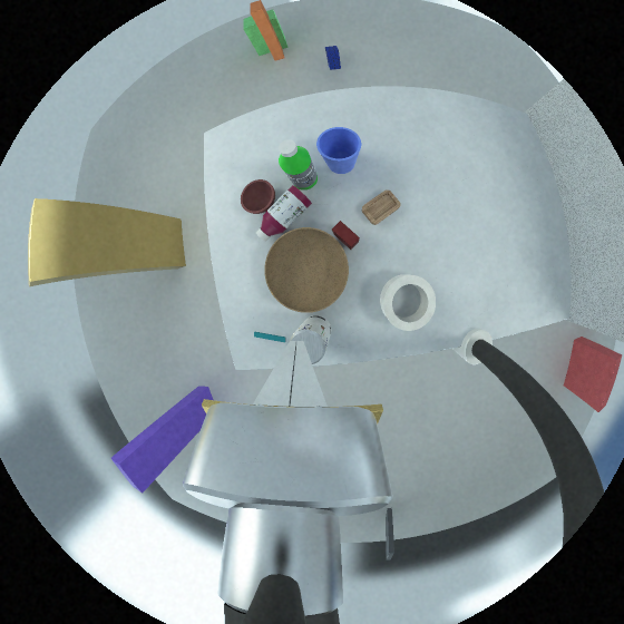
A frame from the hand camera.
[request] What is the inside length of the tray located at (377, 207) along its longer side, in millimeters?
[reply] 62mm
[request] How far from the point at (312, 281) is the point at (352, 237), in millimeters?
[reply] 135mm
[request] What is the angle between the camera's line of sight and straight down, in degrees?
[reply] 15 deg
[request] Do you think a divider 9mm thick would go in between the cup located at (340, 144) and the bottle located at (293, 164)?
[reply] Yes
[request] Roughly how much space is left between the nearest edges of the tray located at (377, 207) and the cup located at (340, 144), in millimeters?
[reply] 82mm
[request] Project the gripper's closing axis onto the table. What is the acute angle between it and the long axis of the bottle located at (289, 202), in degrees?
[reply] 45 deg
